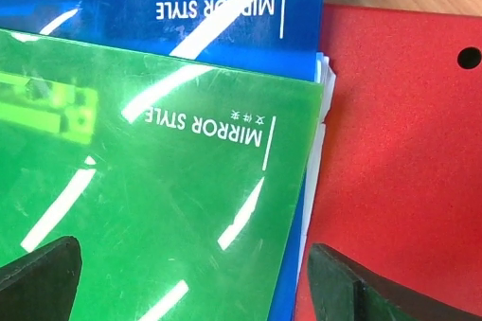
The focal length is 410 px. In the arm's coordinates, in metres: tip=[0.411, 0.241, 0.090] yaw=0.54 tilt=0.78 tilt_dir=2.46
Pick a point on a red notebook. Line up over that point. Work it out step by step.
Red notebook: at (461, 88)
Spot straight below the gripper: (225, 224)
Gap right in the picture ≈ 0.093 m
Gap up in the picture ≈ 0.058 m
Picture right, in the arm's axes = (cos(yaw), sin(yaw)) = (cos(0.54), sin(0.54)) = (0.858, 0.514)
Picture up, in the arm's axes = (-sin(yaw), cos(yaw)) = (-0.514, 0.858)
Move = gap right × picture right + gap up × picture up = 0.093 × (0.858, 0.514) + 0.058 × (-0.514, 0.858) = (0.050, 0.098) m
Goal = tip + move = (0.411, 0.241) + (0.050, 0.098) = (0.461, 0.339) m
Length of the move = √(0.050² + 0.098²) = 0.110 m
Lined up before the move (within 0.02 m)? 0.110 ≥ 0.02, so no
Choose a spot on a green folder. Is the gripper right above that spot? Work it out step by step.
Green folder: at (15, 139)
Spot straight below the gripper: (225, 224)
Gap right in the picture ≈ -0.118 m
Gap up in the picture ≈ 0.040 m
Picture right, in the arm's axes = (cos(yaw), sin(yaw)) = (cos(0.54), sin(0.54)) = (0.858, 0.514)
Picture up, in the arm's axes = (-sin(yaw), cos(yaw)) = (-0.514, 0.858)
Move = gap right × picture right + gap up × picture up = -0.118 × (0.858, 0.514) + 0.040 × (-0.514, 0.858) = (-0.122, -0.026) m
Goal = tip + move = (0.411, 0.241) + (-0.122, -0.026) = (0.289, 0.215) m
Length of the move = √((-0.122)² + (-0.026)²) = 0.125 m
Lined up (within 0.02 m)? 0.125 ≥ 0.02, so no
